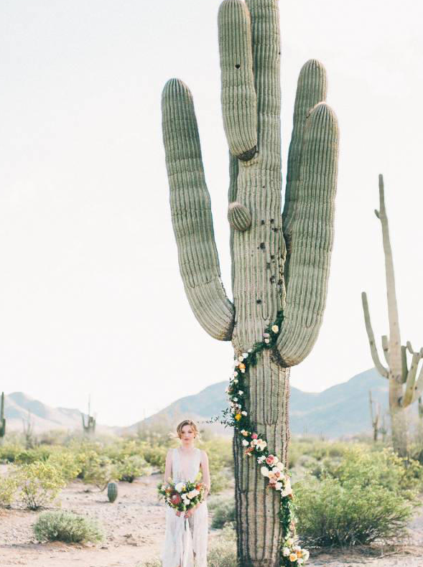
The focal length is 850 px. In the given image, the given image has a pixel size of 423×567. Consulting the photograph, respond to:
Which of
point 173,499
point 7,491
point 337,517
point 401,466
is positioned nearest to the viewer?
point 173,499

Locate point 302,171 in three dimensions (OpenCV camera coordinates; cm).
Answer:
(95, -117, 887)

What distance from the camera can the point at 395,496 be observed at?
38.7 ft

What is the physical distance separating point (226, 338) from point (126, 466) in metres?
11.3

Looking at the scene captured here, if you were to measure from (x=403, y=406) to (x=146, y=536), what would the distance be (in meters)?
8.04

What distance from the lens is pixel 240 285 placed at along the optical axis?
340 inches

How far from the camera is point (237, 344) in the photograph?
860cm

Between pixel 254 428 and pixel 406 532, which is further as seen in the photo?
pixel 406 532

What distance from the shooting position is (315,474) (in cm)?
1802

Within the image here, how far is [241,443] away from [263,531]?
0.85 m

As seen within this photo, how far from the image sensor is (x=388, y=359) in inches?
763

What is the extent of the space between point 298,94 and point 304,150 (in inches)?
49.2

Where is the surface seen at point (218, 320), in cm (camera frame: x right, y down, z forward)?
(7, 38, 867)

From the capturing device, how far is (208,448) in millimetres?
23255

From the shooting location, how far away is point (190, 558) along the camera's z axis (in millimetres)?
7965

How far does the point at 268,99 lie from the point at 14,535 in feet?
23.2

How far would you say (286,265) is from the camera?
29.1 ft

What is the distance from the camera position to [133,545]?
12387mm

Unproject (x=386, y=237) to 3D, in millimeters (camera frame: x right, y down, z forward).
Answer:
(4146, -1097, 20199)

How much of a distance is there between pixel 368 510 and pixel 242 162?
493 cm

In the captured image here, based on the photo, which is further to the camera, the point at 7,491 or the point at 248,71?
the point at 7,491

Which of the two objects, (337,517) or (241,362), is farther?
(337,517)

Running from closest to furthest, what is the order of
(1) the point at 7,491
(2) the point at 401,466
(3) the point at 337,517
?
(3) the point at 337,517 → (1) the point at 7,491 → (2) the point at 401,466
